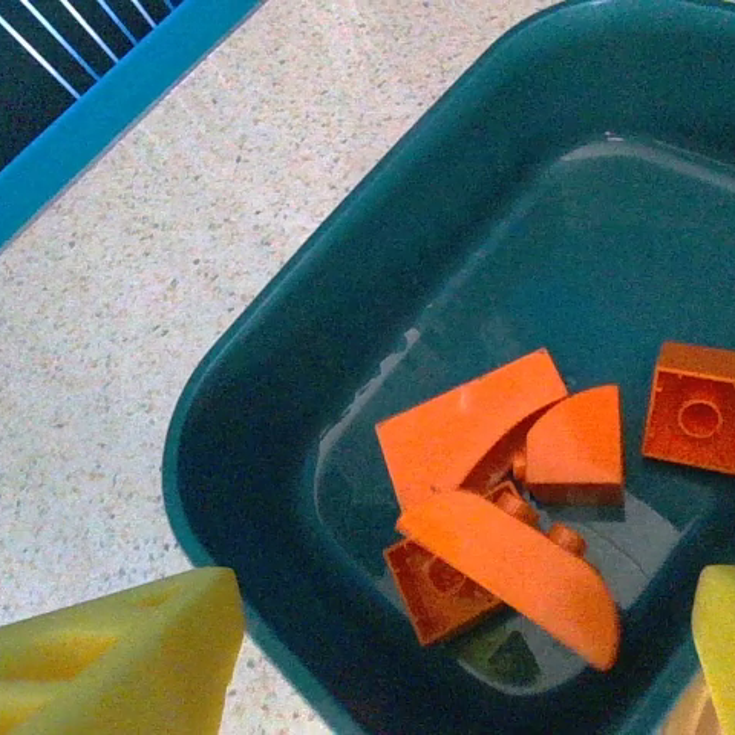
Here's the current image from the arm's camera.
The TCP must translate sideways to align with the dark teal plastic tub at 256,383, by 7.1 centimeters left.
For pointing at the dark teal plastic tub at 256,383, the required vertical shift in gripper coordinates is down.
